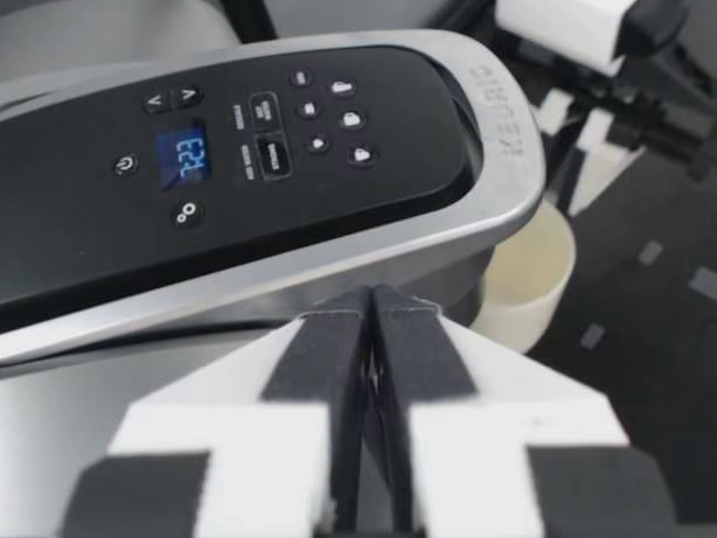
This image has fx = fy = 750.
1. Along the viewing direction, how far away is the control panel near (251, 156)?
24.9 cm
